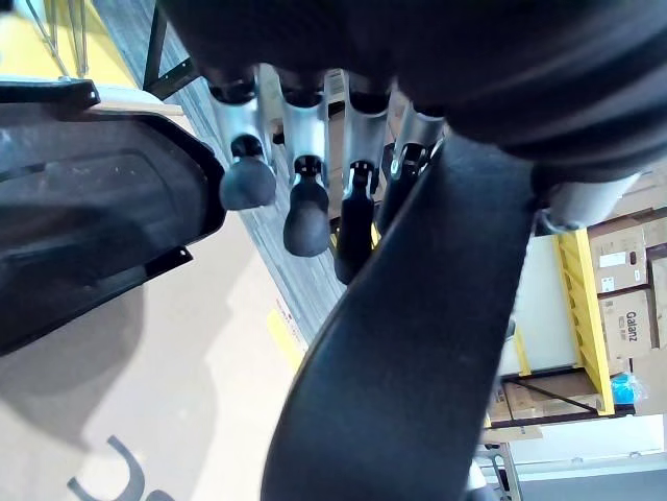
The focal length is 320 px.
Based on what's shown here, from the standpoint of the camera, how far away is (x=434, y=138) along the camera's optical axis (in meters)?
0.106

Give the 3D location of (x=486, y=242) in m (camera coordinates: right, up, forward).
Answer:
(0.036, 0.007, 0.081)

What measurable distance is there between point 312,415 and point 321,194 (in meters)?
0.085

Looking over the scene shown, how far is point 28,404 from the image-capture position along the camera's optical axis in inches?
6.60

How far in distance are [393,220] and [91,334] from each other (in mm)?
206

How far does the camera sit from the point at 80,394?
187mm

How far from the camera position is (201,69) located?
0.259 ft

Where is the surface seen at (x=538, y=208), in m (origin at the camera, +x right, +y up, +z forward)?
(0.052, 0.016, 0.086)

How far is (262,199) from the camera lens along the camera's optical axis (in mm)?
125

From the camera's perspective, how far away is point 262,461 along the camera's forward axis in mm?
297

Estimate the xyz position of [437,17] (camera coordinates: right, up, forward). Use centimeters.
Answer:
(1.5, 4.1, 5.2)

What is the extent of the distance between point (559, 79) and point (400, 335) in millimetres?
54

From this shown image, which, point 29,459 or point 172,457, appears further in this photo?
point 172,457

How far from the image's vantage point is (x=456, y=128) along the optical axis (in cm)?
6.9

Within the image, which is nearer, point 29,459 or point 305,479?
point 305,479

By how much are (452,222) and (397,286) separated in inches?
0.92

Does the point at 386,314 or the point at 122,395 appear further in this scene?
the point at 122,395

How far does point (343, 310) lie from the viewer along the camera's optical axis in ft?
0.248

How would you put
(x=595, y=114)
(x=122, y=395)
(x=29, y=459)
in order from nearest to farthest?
(x=595, y=114), (x=29, y=459), (x=122, y=395)

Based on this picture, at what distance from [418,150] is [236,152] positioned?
0.065 metres

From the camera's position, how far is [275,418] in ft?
1.111

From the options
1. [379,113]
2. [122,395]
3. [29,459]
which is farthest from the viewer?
[122,395]

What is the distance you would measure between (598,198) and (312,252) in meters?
0.091
